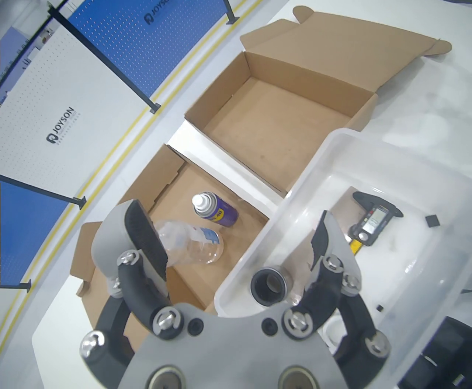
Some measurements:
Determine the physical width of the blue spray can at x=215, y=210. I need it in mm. approx. 41 millimetres
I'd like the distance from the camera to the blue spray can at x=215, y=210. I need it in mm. approx. 278 millimetres
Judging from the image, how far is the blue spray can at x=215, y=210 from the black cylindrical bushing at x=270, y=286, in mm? approx. 150 millimetres
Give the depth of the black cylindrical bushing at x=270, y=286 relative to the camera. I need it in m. approx. 0.282 metres
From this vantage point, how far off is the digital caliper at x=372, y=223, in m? approx. 0.253 metres
